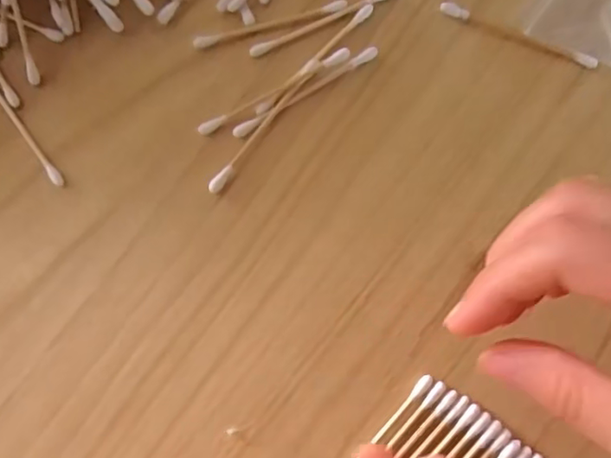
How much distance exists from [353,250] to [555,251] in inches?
3.93

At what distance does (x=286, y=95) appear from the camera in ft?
0.842

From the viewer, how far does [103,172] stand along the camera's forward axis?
0.255 meters

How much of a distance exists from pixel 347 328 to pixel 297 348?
0.072 ft

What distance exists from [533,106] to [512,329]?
0.316ft

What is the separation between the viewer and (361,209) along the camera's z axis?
0.249 metres

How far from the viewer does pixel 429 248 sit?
246mm

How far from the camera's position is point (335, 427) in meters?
0.234

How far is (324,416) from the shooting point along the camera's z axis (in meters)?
0.234

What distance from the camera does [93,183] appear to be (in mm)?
255

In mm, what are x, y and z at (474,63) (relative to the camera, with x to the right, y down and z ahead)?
(74, -73, 259)

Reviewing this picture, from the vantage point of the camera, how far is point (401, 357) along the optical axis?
0.238m

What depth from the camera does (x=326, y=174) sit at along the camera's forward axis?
0.252 metres

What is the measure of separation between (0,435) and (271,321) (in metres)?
0.118

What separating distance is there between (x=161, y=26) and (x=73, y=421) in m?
0.173

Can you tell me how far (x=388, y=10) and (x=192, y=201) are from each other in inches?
4.78

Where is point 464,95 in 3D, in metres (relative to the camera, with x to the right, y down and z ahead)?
(0.069, -0.058, 0.256)

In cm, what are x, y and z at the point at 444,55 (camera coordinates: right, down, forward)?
(6.1, -7.6, 26.0)
